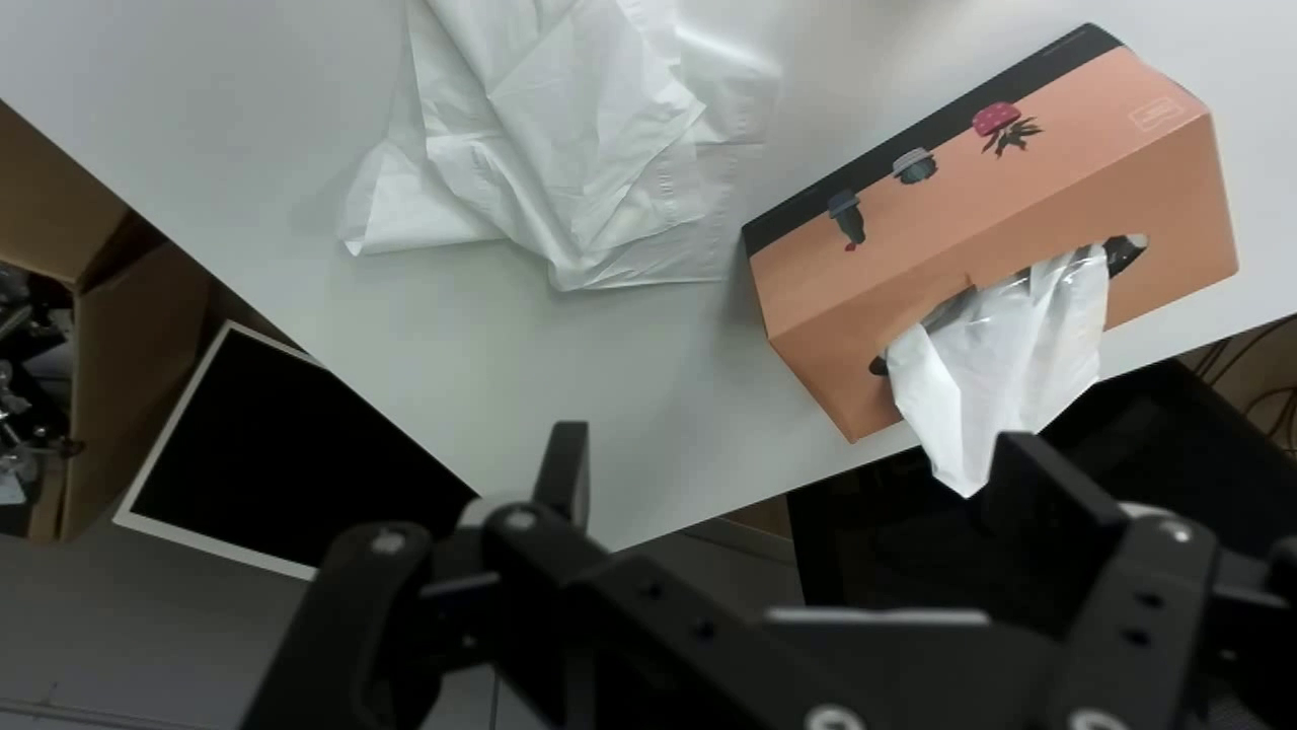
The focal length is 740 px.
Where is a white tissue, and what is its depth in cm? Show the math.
Location: (997, 355)
Opposite edges: (913, 432), (1108, 291)
Span in pixels = sqrt((1108 - 913)^2 + (432 - 291)^2) = 241 px
Real span: about 13.1 cm
Distance = focal length * real span / span in pixels = 740 * 13.1 / 241 = 40.2 cm
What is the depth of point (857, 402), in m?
0.469
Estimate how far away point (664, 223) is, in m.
0.495
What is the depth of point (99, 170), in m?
0.478
